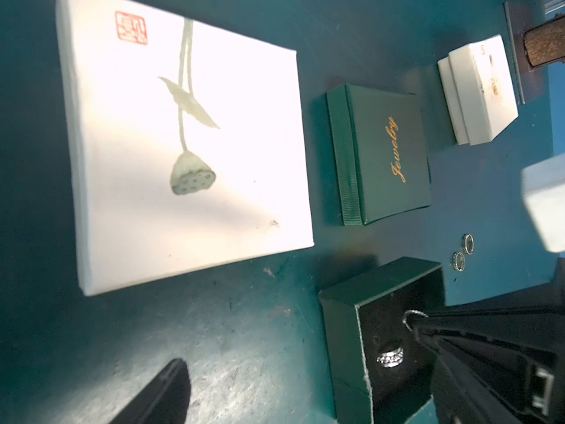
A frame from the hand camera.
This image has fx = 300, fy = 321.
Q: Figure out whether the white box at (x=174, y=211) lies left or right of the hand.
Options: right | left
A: left
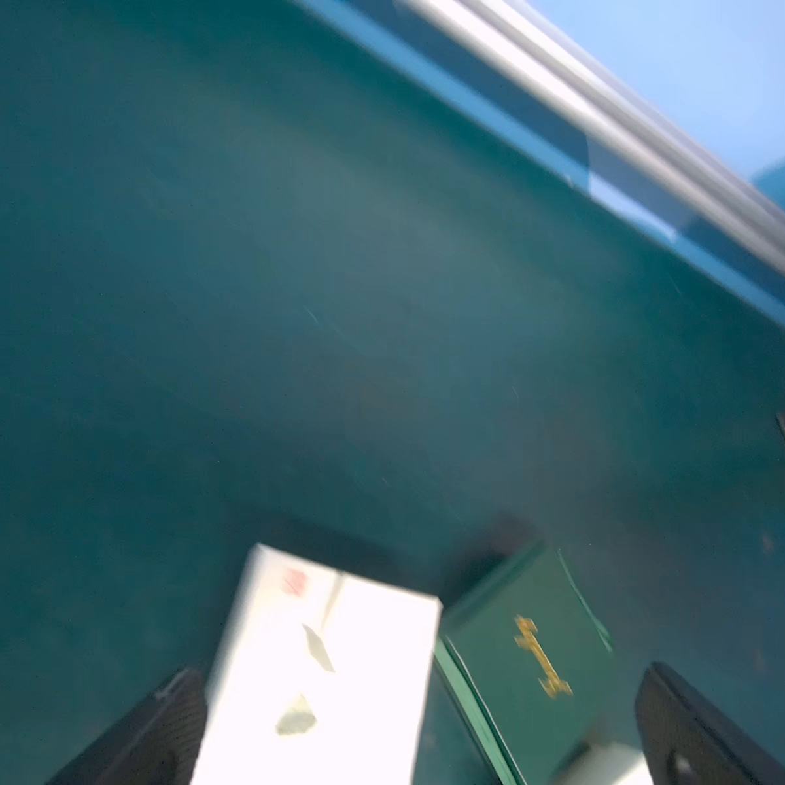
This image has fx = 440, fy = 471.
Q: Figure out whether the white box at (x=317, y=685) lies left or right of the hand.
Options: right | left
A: left
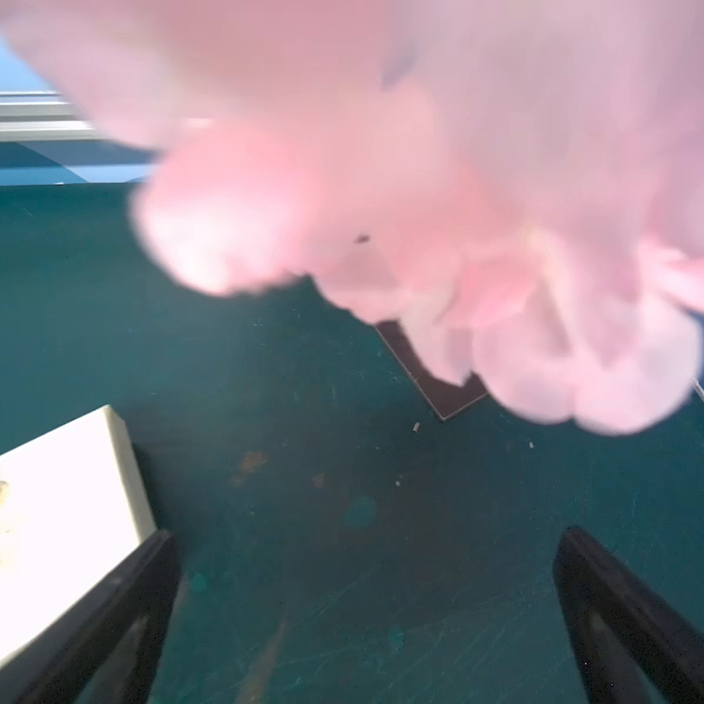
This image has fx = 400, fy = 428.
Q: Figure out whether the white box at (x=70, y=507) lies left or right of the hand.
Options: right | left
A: left
